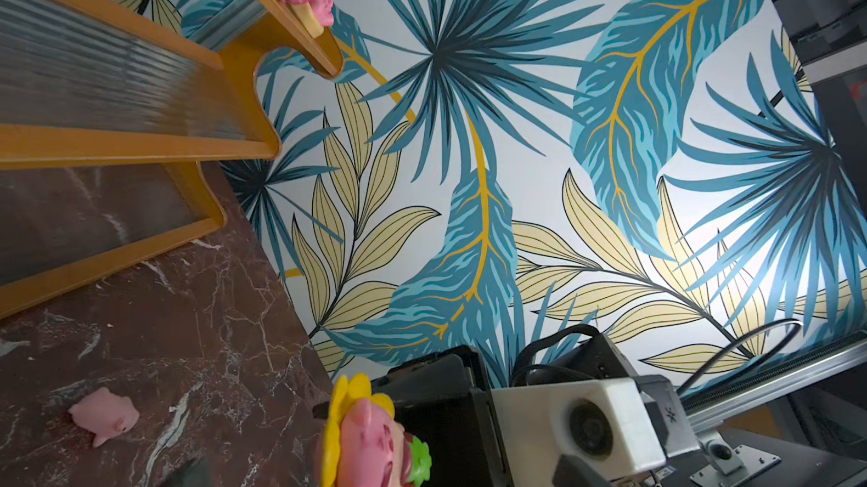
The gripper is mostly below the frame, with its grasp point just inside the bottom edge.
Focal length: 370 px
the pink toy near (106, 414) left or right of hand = left
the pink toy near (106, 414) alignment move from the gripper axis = left by 227 mm / down by 152 mm
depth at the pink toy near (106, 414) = 303 mm
